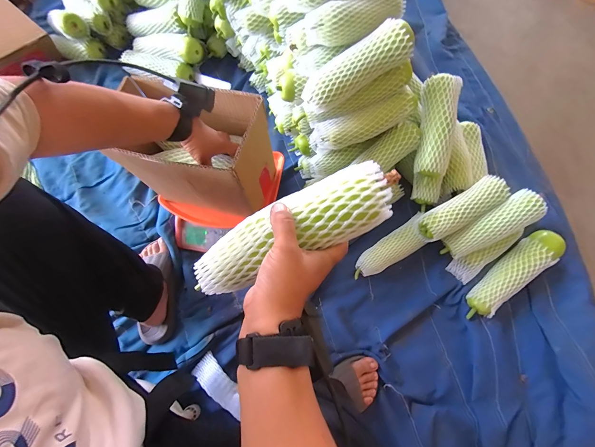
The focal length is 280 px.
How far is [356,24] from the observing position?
1.838ft

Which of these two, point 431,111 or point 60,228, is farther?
point 431,111

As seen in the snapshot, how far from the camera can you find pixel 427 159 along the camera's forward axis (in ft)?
2.149

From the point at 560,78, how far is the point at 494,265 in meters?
0.785

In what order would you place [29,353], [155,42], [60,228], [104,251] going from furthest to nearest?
[155,42]
[104,251]
[60,228]
[29,353]

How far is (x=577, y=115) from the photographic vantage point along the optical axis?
2.908 feet

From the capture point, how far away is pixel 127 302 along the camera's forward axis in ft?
2.019

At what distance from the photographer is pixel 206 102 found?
43.3 cm

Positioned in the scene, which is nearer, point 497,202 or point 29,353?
point 29,353

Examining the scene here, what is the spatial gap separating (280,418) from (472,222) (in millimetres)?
664

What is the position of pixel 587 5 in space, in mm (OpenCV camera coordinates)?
(1177, -883, 1129)

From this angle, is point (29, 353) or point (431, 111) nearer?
point (29, 353)

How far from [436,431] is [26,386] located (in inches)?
28.59

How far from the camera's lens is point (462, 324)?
0.687 m

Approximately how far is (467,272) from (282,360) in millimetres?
660

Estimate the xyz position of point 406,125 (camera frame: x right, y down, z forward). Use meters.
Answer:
(0.257, -0.230, 0.654)

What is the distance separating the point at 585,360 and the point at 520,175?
0.483m

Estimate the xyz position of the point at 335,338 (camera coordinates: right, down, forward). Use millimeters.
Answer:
(95, 286, 689)

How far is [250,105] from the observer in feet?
1.705

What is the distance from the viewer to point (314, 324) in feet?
0.925

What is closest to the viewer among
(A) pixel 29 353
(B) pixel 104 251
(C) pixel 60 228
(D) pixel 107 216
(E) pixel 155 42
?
(A) pixel 29 353

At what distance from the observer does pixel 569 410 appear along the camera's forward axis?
1.975 ft

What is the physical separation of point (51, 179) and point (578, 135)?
66.91 inches
